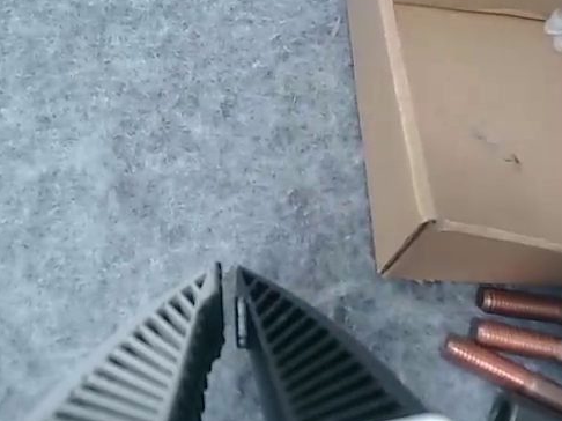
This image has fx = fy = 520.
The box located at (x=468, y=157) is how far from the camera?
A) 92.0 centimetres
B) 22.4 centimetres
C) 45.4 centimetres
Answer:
B)
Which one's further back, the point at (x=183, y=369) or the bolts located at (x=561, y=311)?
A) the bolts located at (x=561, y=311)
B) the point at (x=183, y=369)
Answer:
A)
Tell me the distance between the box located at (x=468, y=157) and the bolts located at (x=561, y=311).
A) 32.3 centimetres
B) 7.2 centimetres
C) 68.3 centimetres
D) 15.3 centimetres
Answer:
B)
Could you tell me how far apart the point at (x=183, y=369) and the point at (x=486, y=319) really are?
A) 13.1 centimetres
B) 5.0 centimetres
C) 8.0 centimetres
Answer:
A)
